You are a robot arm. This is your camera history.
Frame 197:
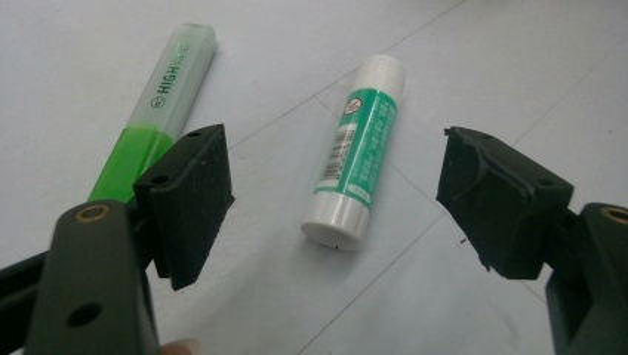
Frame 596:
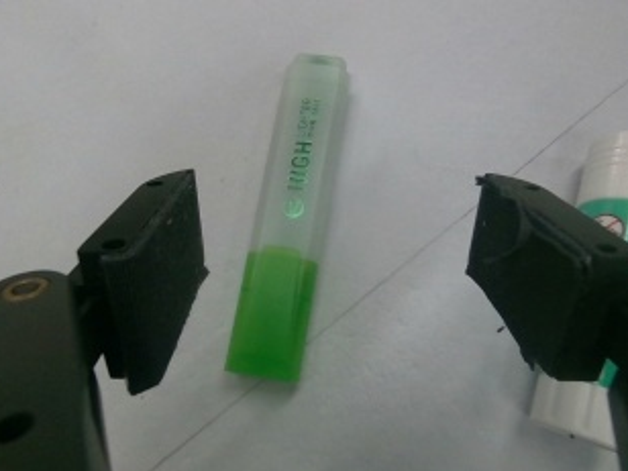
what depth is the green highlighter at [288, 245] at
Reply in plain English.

Estimated at 14.4 centimeters.

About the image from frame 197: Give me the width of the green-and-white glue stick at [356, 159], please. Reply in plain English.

Roughly 2.3 centimeters.

